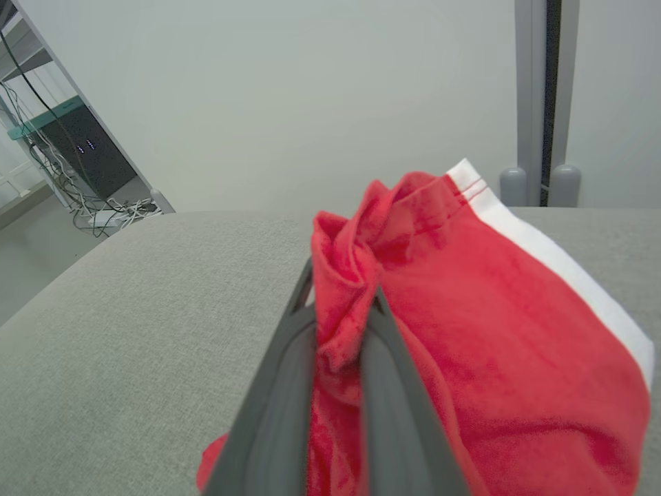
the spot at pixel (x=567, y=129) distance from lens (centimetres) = 45.9
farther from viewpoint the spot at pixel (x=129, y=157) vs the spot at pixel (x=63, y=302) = spot at pixel (x=129, y=157)
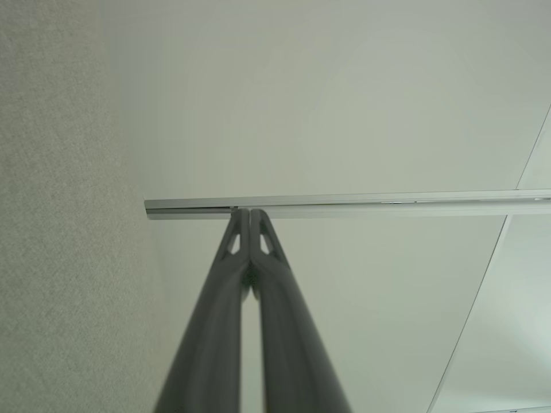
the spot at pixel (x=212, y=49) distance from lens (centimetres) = 58.5
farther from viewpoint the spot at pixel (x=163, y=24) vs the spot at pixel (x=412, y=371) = spot at pixel (x=412, y=371)
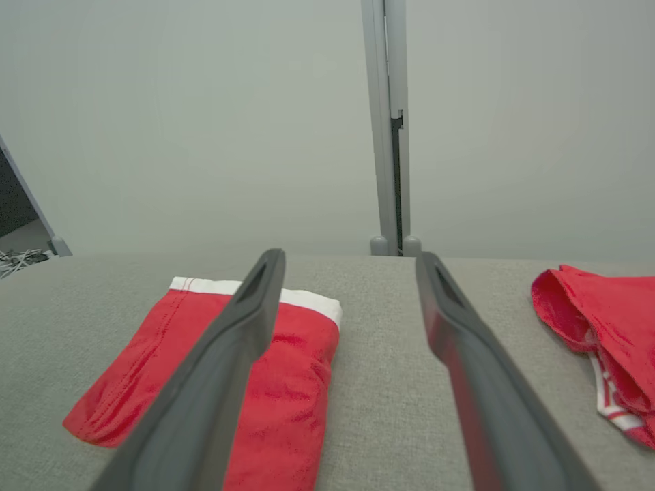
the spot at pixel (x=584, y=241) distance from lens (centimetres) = 60.6
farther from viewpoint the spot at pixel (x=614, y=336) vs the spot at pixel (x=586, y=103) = spot at pixel (x=586, y=103)
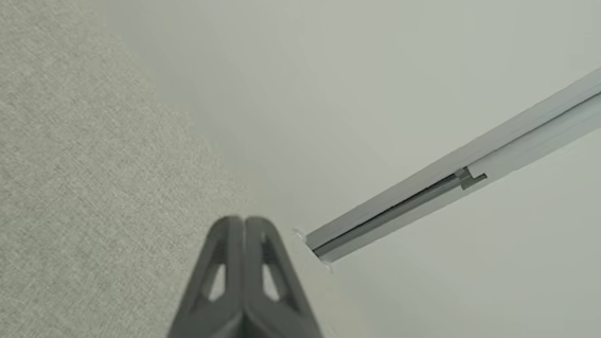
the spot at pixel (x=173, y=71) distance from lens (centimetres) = 72.0
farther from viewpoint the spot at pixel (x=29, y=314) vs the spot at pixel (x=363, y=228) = spot at pixel (x=363, y=228)
